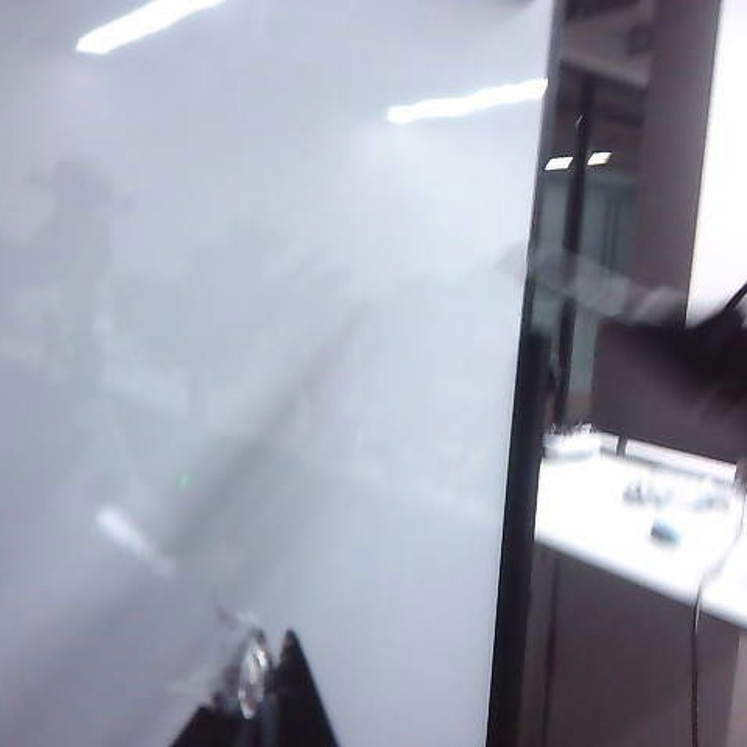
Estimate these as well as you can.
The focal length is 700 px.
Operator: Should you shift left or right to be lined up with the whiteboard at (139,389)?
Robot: left
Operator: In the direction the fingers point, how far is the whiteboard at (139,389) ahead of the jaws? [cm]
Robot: approx. 33.2 cm
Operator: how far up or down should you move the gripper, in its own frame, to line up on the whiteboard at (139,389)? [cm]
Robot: 15.2 cm down
